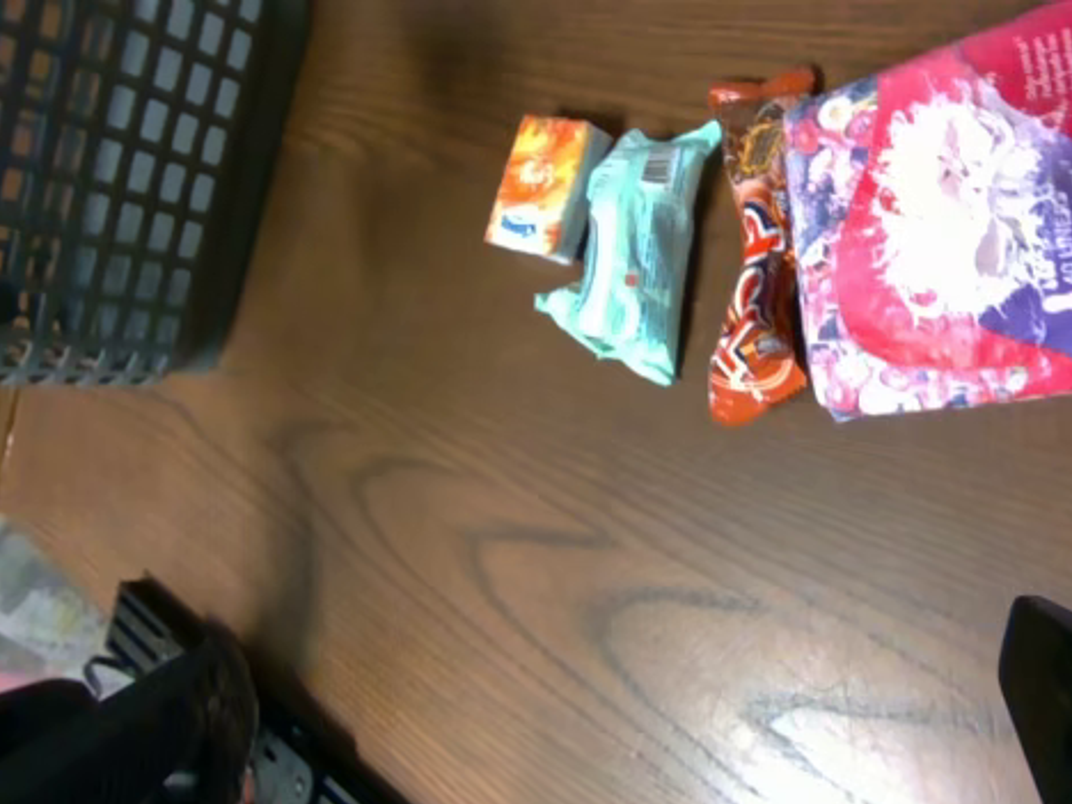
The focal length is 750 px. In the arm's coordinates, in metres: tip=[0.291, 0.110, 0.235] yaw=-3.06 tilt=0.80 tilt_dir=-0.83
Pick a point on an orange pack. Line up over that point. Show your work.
Orange pack: at (757, 376)
Where the gripper would land: (933, 585)
Offset right in the image ≈ -0.053 m
Offset up in the image ≈ 0.084 m
Image right, in the arm's axes = (cos(yaw), sin(yaw)) = (cos(-3.06), sin(-3.06)) = (-0.997, -0.082)
Image up, in the arm's axes = (-sin(yaw), cos(yaw)) = (0.082, -0.997)
Move = offset right × image right + offset up × image up = -0.053 × (-0.997, -0.082) + 0.084 × (0.082, -0.997) = (0.060, -0.079) m
Target = tip + move = (0.291, 0.110) + (0.060, -0.079) = (0.351, 0.031) m
Length of the move = √(0.060² + (-0.079)²) = 0.099 m
Already lined up (within 0.02 m)? 0.099 ≥ 0.02, so no
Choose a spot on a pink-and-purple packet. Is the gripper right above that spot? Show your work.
Pink-and-purple packet: at (995, 239)
Where the gripper would land: (933, 585)
Offset right in the image ≈ 0.037 m
Offset up in the image ≈ 0.114 m
Image right, in the arm's axes = (cos(yaw), sin(yaw)) = (cos(-3.06), sin(-3.06)) = (-0.997, -0.082)
Image up, in the arm's axes = (-sin(yaw), cos(yaw)) = (0.082, -0.997)
Move = offset right × image right + offset up × image up = 0.037 × (-0.997, -0.082) + 0.114 × (0.082, -0.997) = (-0.028, -0.117) m
Target = tip + move = (0.291, 0.110) + (-0.028, -0.117) = (0.263, -0.007) m
Length of the move = √((-0.028)² + (-0.117)²) = 0.120 m
Lined up (within 0.02 m)? 0.120 ≥ 0.02, so no
